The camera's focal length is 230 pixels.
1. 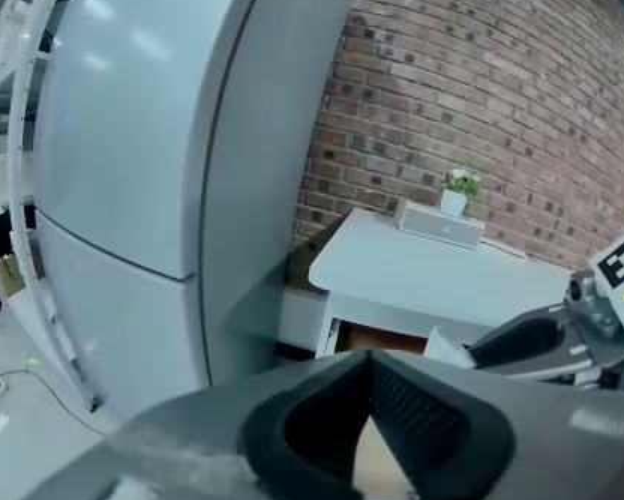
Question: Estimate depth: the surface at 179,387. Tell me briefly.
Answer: 36.7 centimetres or so.

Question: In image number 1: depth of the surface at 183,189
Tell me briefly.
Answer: Roughly 24.0 centimetres.

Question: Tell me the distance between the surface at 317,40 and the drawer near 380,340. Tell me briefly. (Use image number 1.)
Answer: About 70.2 centimetres apart.

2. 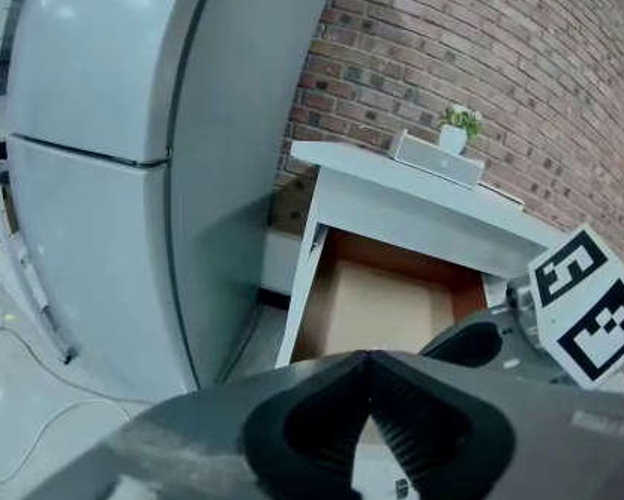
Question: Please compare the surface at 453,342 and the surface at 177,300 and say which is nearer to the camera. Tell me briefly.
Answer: Going with the surface at 453,342.

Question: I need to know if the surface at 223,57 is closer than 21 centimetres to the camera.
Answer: no

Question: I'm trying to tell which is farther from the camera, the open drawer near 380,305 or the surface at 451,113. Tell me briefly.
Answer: The farther one is the surface at 451,113.

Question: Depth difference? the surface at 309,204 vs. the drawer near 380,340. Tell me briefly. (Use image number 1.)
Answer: Just about 38.3 centimetres.

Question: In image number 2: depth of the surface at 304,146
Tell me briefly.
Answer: Somewhere near 20.0 centimetres.

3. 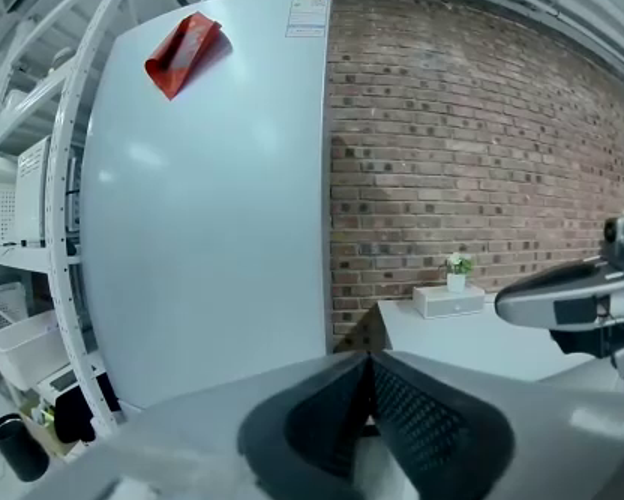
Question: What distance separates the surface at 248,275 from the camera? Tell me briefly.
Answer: Somewhere near 34.3 centimetres.

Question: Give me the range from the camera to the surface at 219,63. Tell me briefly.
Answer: It's about 30.6 centimetres away.

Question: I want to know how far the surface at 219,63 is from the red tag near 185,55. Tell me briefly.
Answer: About 6.7 centimetres apart.

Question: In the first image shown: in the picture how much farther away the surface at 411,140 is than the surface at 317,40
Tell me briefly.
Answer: Around 24.2 centimetres deeper.

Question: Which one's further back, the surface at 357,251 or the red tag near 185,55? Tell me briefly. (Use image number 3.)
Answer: The surface at 357,251 is the more distant one.

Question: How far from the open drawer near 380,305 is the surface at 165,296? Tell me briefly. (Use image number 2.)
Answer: Estimated: 34.4 centimetres.

